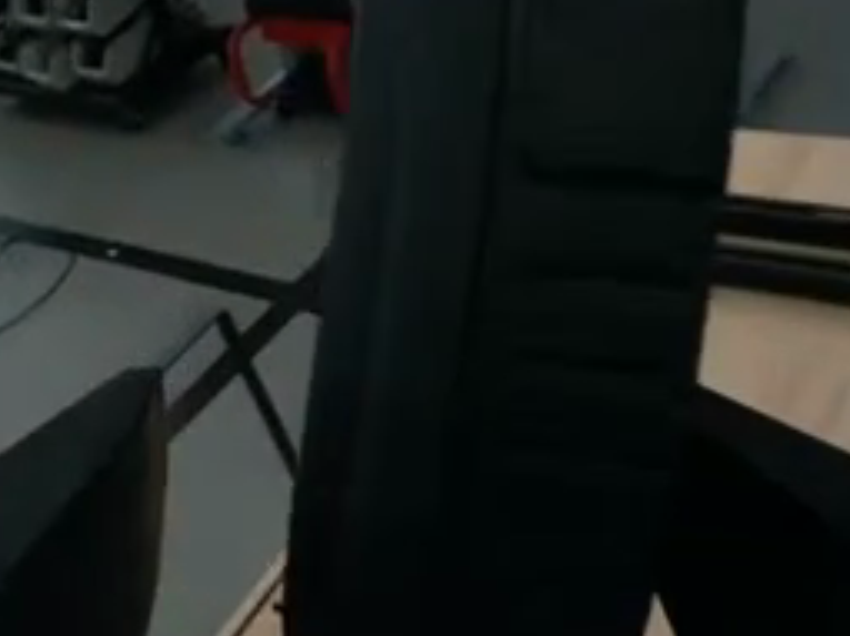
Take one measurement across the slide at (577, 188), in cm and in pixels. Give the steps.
Actual span ≈ 2.6 cm
Edges: (341, 168), (716, 201)
Span in the image = √((716 - 341)² + (201 - 168)²) = 376 px
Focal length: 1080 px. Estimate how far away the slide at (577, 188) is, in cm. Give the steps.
Depth = focal length · actual span / span in the image = 1080 · 2.6 / 376 = 7.5 cm
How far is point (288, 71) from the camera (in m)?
3.110
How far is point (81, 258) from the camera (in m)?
2.767
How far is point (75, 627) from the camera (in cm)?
7.5
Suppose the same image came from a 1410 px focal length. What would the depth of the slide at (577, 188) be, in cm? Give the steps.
Depth = focal length · actual span / span in the image = 1410 · 2.6 / 376 = 9.8 cm
